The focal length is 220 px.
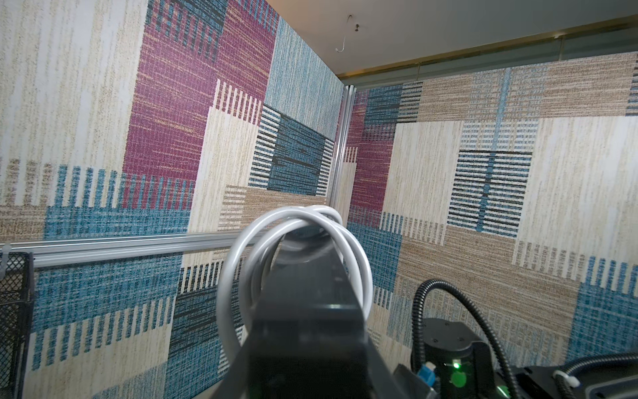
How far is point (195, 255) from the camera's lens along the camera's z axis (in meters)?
0.51

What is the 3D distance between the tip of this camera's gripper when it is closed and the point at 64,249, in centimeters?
40.4

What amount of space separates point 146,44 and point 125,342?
0.51 meters

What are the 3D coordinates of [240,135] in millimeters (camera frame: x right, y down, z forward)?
(-168, -134, 548)

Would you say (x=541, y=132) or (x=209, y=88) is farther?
(x=541, y=132)

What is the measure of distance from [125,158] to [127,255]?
152 millimetres

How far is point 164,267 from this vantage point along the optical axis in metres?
0.46

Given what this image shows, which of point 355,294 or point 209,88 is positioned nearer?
point 355,294

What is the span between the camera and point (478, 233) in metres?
0.65

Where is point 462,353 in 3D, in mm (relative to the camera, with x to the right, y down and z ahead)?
(161, 156, 233)

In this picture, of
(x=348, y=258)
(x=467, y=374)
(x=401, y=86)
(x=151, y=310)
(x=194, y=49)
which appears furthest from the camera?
(x=401, y=86)

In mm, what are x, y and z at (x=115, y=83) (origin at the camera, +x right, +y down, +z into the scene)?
(-295, -158, 340)

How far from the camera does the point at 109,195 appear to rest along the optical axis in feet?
1.19

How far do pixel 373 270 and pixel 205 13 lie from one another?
828 millimetres

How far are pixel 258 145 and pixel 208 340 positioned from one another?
49.6 cm

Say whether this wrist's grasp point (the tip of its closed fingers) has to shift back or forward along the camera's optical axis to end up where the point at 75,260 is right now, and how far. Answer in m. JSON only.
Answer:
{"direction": "forward", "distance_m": 0.226}

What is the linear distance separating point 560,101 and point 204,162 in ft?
2.91

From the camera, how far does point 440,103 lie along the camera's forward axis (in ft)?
2.39

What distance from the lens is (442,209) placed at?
2.305 ft

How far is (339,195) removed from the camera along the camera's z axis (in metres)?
0.93

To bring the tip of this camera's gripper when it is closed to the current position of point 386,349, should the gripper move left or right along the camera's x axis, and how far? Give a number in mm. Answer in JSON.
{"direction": "right", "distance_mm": 25}

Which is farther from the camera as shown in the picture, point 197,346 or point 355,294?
point 197,346

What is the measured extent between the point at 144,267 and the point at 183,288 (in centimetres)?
10.8

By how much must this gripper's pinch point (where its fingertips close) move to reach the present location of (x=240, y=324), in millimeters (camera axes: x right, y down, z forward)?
(-173, 259, 472)

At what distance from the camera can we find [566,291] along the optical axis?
0.54 m

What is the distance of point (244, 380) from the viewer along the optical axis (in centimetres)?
6.2

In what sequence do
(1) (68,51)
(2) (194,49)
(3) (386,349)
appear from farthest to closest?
(2) (194,49), (1) (68,51), (3) (386,349)
